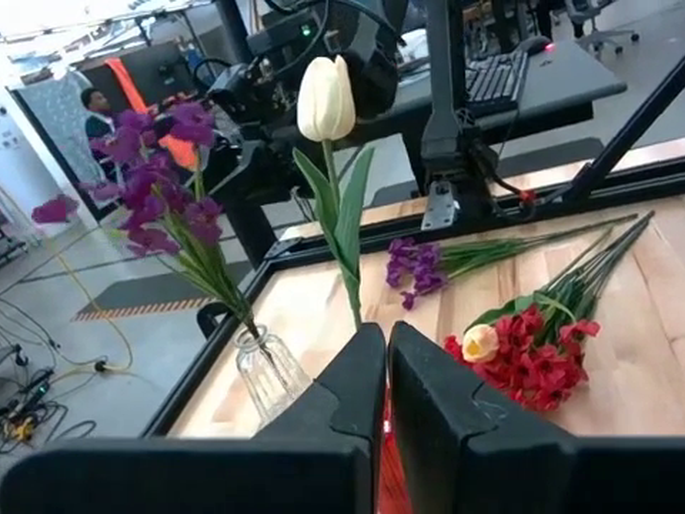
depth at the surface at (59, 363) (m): 2.85
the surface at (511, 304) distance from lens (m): 0.46
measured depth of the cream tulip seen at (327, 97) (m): 0.25
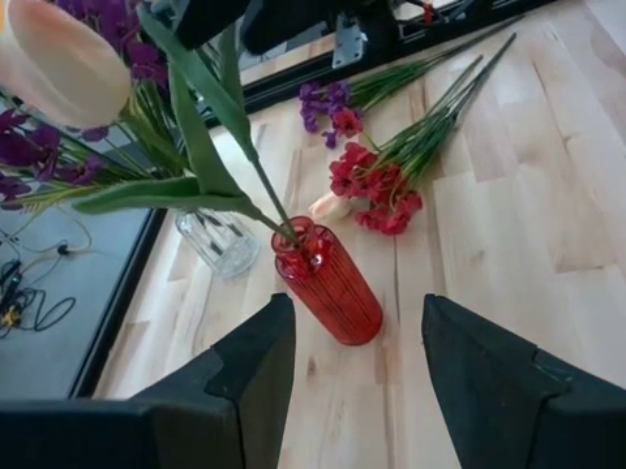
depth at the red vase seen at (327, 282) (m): 0.31
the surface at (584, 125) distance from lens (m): 0.41
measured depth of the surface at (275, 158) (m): 0.62
